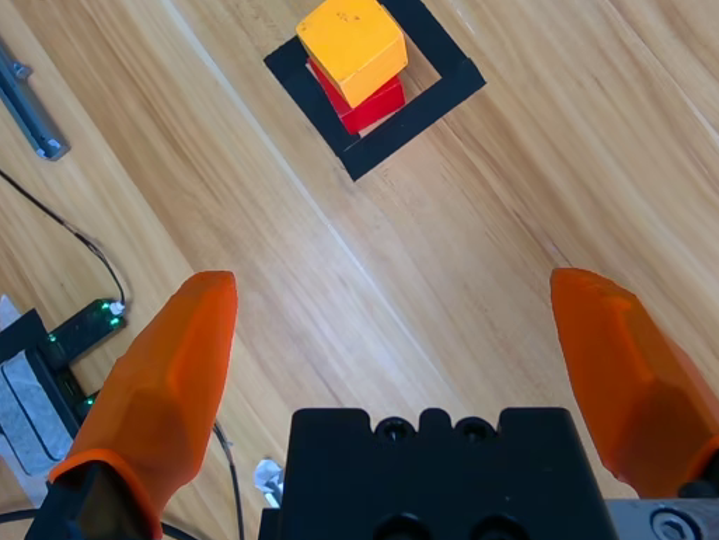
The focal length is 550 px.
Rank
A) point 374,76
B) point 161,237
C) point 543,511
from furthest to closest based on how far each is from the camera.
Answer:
1. point 161,237
2. point 374,76
3. point 543,511

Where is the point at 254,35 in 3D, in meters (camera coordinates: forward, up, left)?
(0.357, 0.153, 0.069)

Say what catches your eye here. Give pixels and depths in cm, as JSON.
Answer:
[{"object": "small lit circuit board", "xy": [44, 358], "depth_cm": 36.0}]

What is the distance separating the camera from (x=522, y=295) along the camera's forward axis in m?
0.330

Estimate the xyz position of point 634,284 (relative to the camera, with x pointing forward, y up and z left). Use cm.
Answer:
(32.0, -0.8, -16.3)

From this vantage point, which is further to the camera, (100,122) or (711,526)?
(100,122)

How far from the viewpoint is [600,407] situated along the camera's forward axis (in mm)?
118

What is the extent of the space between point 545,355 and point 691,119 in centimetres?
16.4

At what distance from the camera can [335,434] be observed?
0.079 m

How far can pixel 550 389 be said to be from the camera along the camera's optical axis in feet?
1.074

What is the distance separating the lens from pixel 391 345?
13.46 inches

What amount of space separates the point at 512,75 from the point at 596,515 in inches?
12.21

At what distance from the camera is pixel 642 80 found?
1.048ft

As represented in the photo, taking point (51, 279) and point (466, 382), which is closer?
point (466, 382)

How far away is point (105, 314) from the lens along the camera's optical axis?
0.357 meters

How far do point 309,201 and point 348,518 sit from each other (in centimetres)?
29.3

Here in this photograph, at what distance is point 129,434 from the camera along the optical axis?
9.2 cm

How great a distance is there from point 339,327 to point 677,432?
0.851ft
